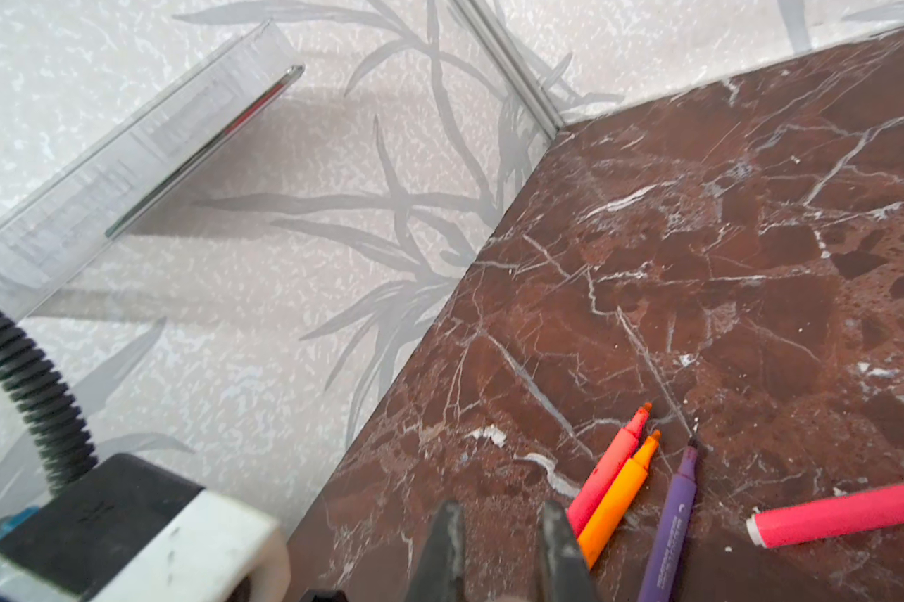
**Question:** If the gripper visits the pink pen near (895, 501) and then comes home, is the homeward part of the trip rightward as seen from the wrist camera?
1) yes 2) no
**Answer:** 2)

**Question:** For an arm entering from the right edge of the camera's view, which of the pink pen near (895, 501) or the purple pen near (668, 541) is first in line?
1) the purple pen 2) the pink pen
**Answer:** 2)

